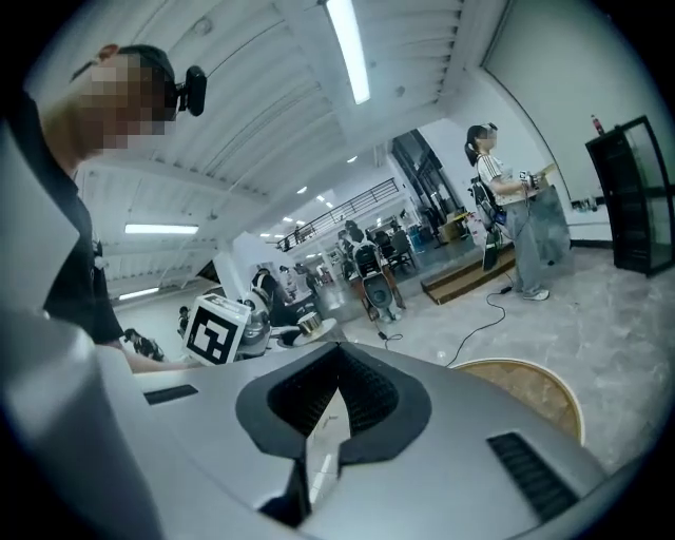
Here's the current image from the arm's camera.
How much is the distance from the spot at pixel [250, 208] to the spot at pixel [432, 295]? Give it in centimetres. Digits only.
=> 367.2
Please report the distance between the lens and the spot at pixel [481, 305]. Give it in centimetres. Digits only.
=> 132.9
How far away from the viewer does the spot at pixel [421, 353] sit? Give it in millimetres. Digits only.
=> 1230
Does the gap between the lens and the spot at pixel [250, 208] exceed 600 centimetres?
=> no
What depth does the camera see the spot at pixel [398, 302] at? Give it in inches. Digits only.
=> 91.0
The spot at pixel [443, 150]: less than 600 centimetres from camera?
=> yes
